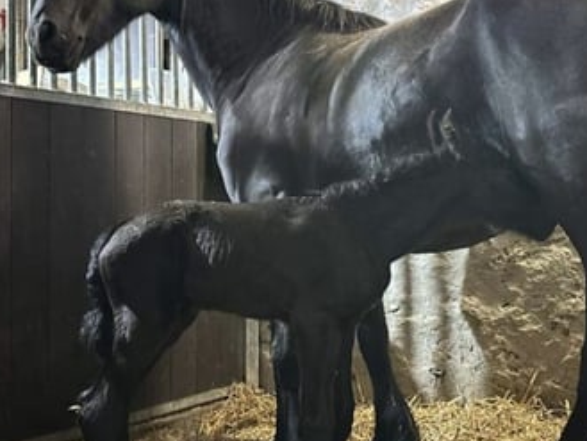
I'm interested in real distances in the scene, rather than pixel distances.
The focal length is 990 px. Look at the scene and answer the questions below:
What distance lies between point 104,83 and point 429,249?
4.02ft

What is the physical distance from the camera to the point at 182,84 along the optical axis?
131 inches

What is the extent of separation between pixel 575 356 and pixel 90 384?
1450 mm

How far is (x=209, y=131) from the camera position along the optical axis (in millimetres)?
3289

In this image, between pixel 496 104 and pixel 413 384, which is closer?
pixel 496 104

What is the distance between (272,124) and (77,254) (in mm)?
680

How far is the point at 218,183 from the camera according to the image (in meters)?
3.22

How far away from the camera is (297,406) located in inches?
105

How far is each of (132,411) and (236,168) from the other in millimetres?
763

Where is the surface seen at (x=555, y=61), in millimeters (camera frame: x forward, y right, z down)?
(2536, 679, -411)

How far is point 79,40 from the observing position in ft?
9.47

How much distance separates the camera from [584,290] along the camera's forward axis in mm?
2823

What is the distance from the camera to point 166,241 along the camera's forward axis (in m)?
2.59

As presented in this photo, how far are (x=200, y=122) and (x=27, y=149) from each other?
56 centimetres

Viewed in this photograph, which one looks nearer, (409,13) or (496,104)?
(496,104)

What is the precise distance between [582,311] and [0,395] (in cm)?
171

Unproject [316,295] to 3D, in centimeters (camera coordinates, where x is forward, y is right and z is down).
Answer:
(258, 6, 20)

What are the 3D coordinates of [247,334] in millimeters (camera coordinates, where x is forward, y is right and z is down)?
(3058, -141, 353)

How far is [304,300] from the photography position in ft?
8.44

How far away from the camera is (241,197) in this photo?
115 inches

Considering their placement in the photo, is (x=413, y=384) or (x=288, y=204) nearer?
(x=288, y=204)
